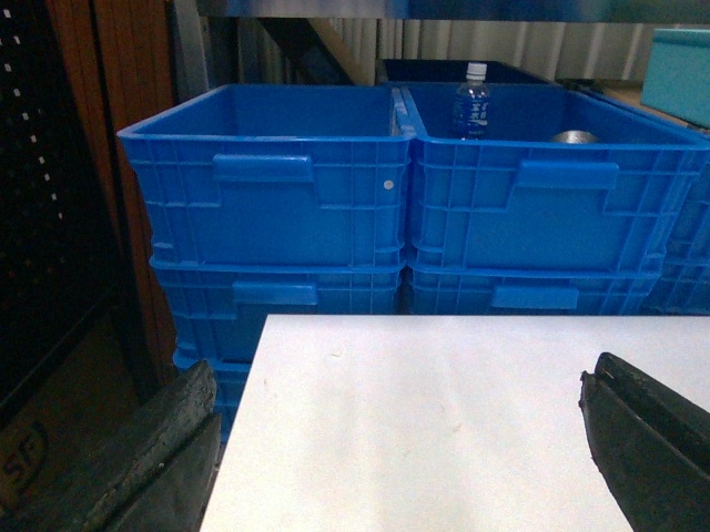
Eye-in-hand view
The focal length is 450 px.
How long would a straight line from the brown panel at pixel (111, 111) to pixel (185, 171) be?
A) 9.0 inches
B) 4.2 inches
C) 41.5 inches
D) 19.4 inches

D) 19.4 inches

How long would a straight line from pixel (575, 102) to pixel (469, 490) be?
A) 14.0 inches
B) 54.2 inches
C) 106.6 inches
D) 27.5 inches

D) 27.5 inches

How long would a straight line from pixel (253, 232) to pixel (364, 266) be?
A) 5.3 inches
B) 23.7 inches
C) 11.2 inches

A) 5.3 inches

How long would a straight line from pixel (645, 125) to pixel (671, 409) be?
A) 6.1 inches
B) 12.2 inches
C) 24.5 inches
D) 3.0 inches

C) 24.5 inches

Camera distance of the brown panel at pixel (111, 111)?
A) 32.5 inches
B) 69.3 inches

A) 32.5 inches

